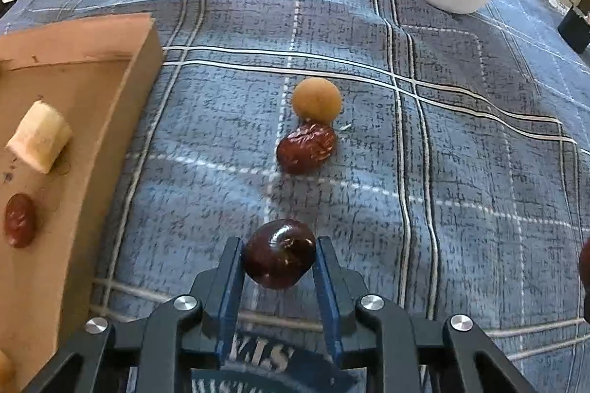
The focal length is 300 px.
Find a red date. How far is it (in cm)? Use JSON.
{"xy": [306, 153], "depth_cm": 14.1}
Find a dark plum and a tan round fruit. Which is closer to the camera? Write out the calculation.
Dark plum: at (280, 263), depth ≈ 10.5 cm
Tan round fruit: at (317, 99), depth ≈ 15.1 cm
Compare the depths: 10.5 < 15.1
Closer to the camera: dark plum
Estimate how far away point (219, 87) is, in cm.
17.3
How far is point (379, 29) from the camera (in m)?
0.19
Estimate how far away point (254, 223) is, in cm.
13.8
